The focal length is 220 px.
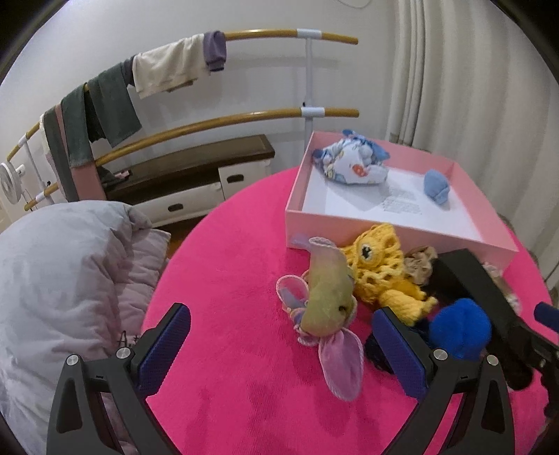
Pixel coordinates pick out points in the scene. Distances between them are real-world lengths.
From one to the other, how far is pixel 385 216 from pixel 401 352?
0.290 metres

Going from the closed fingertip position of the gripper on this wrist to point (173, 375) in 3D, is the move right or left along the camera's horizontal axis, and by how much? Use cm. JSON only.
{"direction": "left", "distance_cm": 10.9}

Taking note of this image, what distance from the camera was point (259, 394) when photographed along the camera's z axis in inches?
6.84

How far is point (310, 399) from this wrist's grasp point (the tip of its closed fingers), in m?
0.125

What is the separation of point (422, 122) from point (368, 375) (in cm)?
163.8

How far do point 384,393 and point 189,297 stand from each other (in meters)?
0.247

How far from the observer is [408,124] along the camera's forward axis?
1.157 meters

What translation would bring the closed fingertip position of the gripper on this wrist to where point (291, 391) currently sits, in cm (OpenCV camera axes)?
(1.2, 11.0, 4.5)

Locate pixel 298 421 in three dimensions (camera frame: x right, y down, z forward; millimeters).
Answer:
(18, 165, 150)

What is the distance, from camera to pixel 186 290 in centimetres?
25.6

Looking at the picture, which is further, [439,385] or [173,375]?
[173,375]

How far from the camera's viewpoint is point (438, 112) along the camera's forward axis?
1.056 meters

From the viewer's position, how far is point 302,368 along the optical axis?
0.637 ft

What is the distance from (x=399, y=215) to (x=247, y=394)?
1.097 feet

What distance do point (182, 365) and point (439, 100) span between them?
1836 mm

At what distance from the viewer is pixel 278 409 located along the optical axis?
0.161 metres

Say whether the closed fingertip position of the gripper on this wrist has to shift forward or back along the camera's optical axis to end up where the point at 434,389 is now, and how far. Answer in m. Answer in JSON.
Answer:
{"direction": "back", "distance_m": 0.086}

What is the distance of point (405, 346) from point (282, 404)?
0.153 meters

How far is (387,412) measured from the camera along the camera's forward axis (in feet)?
0.471

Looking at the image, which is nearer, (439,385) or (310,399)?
(439,385)

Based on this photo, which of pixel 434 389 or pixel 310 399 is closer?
pixel 434 389

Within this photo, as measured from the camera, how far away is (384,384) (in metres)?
0.168

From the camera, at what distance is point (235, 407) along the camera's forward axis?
162mm

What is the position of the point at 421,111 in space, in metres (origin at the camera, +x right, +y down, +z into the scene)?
(0.977, -0.877, 1.087)

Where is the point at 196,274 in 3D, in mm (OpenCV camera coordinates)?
(-108, 46, 275)
